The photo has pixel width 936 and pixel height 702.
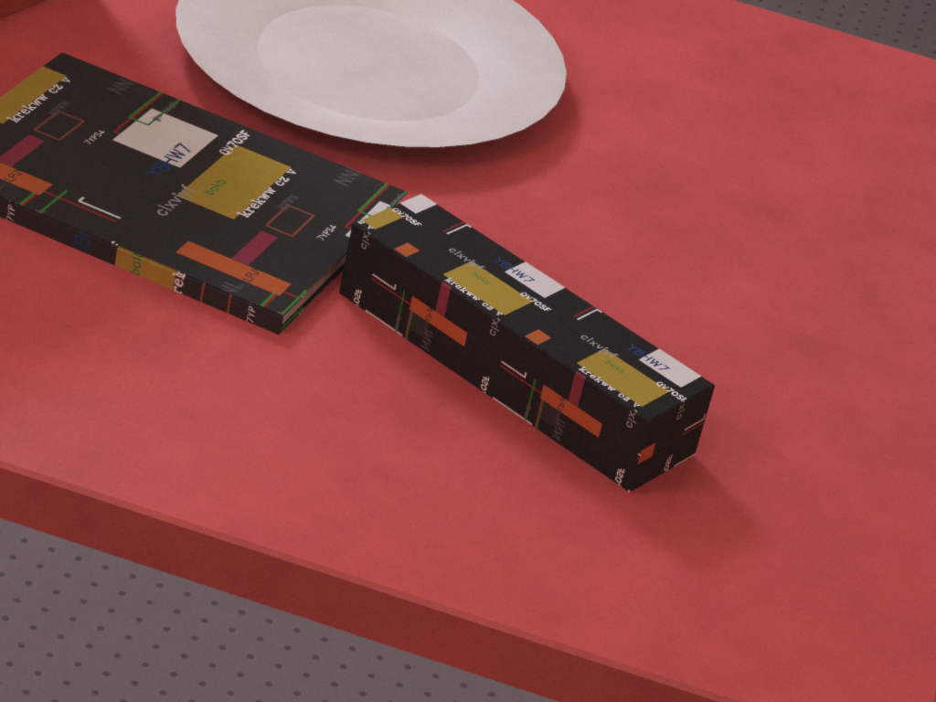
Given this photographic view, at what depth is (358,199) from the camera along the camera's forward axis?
1.37 metres

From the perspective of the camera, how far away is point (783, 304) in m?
1.39

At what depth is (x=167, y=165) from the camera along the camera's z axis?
1.37 m

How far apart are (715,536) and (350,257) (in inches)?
8.61

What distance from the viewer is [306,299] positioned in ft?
4.31

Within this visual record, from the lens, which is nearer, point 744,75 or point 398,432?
point 398,432

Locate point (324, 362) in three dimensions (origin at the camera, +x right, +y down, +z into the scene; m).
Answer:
(-0.065, 0.005, 1.278)

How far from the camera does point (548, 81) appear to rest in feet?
4.90

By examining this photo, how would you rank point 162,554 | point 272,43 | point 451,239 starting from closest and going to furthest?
point 162,554 → point 451,239 → point 272,43

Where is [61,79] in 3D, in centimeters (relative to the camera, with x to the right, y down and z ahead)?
(-20.2, -13.5, 141.4)

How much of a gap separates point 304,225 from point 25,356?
0.17 m

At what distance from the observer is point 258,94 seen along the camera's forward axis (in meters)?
1.43

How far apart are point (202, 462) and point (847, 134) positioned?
0.49m

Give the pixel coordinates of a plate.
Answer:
(381, 65)

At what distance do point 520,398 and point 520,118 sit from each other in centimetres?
23.7

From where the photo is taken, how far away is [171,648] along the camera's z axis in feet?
7.69

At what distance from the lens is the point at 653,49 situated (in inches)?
62.07
